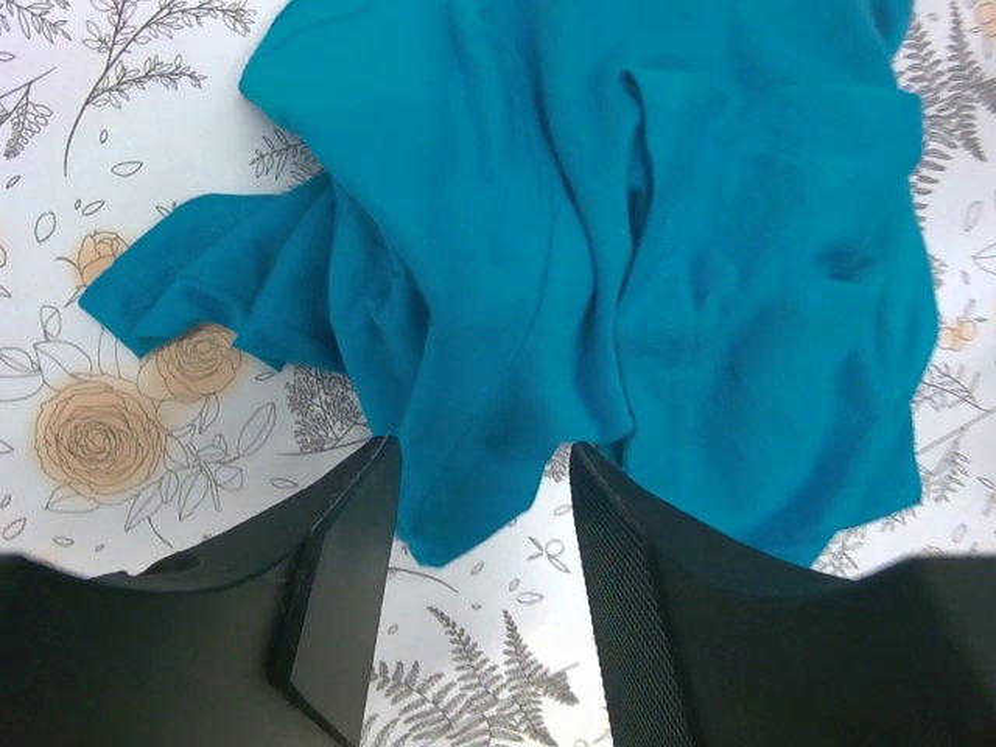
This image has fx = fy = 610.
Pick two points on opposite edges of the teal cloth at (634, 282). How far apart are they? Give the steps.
Real span ≈ 26.5 cm
Endpoints: (95, 282), (931, 282)
Apparent span = 931 - 95 = 836 px
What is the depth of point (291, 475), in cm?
20.7
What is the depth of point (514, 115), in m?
0.15
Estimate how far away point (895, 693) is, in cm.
3.6
